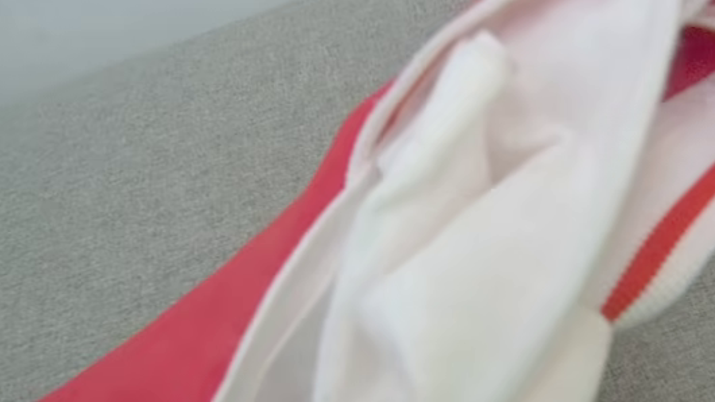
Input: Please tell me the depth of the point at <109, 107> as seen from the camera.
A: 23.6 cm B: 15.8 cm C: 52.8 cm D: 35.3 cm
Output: D
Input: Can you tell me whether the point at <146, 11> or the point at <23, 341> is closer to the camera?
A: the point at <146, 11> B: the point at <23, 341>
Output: B
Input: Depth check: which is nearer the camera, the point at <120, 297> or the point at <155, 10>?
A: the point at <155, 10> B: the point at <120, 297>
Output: B
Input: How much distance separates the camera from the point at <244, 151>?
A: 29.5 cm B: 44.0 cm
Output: A
